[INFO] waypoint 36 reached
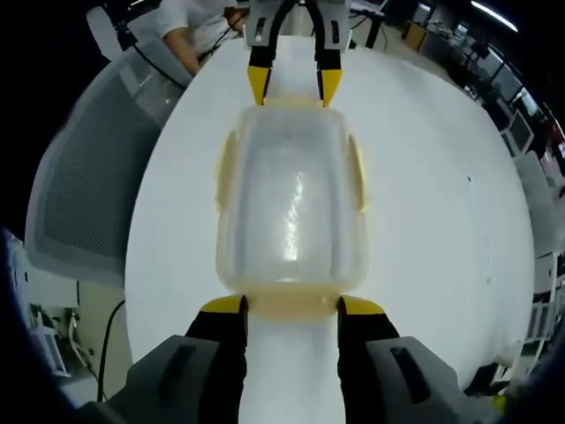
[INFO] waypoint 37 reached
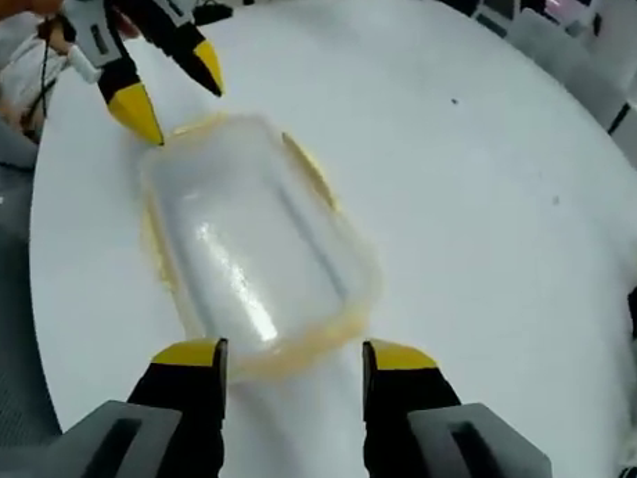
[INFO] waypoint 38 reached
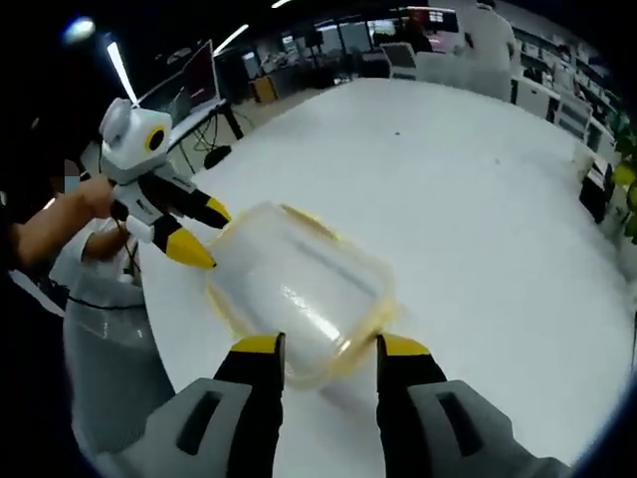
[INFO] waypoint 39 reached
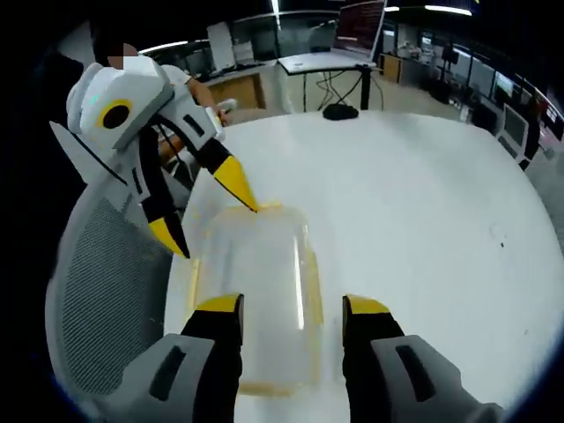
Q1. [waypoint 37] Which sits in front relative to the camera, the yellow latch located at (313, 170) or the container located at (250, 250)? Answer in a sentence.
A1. Measured from the camera, the closer of the yellow latch located at (313, 170) and the container located at (250, 250) is the container.

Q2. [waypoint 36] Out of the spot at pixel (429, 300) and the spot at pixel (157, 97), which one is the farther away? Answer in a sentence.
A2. Between the spot at pixel (429, 300) and the spot at pixel (157, 97), the more distant from the lens is the spot at pixel (157, 97).

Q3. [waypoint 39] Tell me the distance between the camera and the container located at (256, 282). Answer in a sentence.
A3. The picture puts the container located at (256, 282) at a depth of 216 mm.

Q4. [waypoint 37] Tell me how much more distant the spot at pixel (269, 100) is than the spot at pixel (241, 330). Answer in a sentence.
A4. Relative to the camera, the spot at pixel (269, 100) is deeper than the spot at pixel (241, 330) by 121 mm.

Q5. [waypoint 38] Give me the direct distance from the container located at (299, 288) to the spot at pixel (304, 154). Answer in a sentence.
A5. The distance separating the container located at (299, 288) and the spot at pixel (304, 154) is roughly 300 mm.

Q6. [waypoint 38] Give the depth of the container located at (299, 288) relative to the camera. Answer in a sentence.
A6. The camera is separated from the container located at (299, 288) by 216 mm.

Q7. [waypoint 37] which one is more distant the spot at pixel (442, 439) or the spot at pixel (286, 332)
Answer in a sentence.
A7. Of the spot at pixel (442, 439) and the spot at pixel (286, 332), the one sitting further away is the spot at pixel (286, 332).

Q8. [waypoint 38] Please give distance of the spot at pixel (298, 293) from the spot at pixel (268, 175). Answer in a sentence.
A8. Measured in 3D, the distance from the spot at pixel (298, 293) to the spot at pixel (268, 175) is 273 mm.

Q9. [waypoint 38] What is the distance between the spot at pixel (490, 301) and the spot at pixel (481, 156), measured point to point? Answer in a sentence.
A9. A straight line from the spot at pixel (490, 301) to the spot at pixel (481, 156) would be 280 mm long.

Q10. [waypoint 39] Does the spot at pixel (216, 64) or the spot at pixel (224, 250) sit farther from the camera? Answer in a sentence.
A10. Of the pair the spot at pixel (216, 64) and the spot at pixel (224, 250), the one farther out is the spot at pixel (216, 64).

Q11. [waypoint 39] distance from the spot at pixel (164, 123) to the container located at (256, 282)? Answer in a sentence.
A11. The distance from the spot at pixel (164, 123) to the container located at (256, 282) is 200 mm.

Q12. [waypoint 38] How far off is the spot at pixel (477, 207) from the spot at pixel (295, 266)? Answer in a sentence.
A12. The segment joining the spot at pixel (295, 266) and the spot at pixel (477, 207) has a length of 250 mm.

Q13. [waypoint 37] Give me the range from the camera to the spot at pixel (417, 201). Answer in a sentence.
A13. The z-distance from the camera to the spot at pixel (417, 201) is 274 mm.

